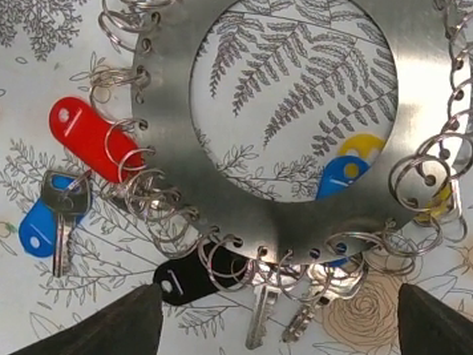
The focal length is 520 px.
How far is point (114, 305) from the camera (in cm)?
12.6
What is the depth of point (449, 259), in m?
0.22
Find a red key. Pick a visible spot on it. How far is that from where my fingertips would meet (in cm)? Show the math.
Where the fingertips would meet: pixel (277, 297), depth ≈ 14.9 cm
Red key: pixel (100, 144), depth ≈ 23.3 cm
Ahead = object depth − fingertip depth = 23.3 − 14.9 = 8.4 cm
Right of the fingertips ≈ -8.0 cm
Down from the fingertips ≈ -5.8 cm
Straight-line distance = √(ahead² + right² + down²) = √(8.4² + (-8.0)² + (-5.8)²) = 13.0 cm
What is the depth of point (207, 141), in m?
0.23
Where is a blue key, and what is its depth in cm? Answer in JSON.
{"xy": [37, 228], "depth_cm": 25.0}
